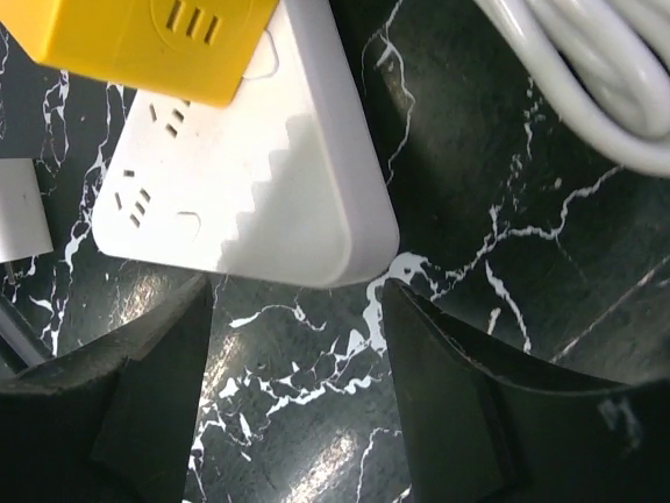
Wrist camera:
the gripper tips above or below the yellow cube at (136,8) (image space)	below
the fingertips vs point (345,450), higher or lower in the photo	higher
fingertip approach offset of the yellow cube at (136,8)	0.029 meters
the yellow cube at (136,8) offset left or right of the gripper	0.038 meters left
